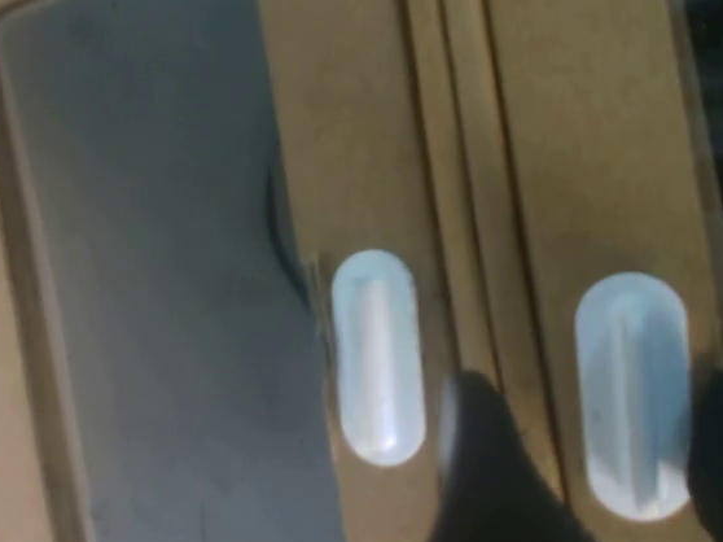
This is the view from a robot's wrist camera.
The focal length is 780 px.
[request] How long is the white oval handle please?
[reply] 1.4 inches.
